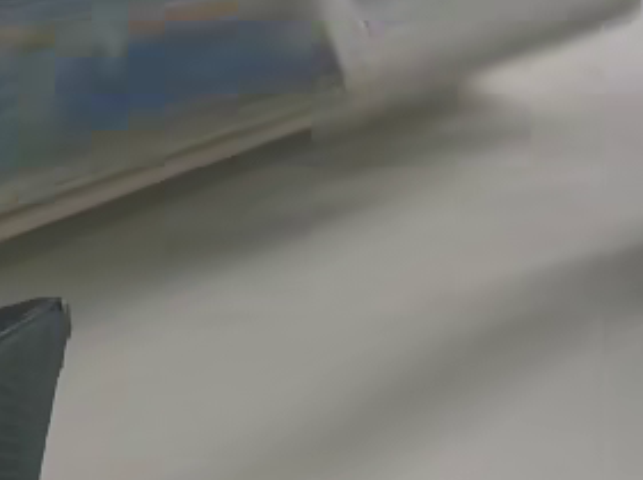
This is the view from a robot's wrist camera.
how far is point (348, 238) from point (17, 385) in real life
254 millimetres
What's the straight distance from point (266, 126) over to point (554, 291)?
117 millimetres
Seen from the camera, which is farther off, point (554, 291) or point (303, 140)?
Point (303, 140)
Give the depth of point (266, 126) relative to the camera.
325 millimetres
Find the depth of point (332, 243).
330 millimetres
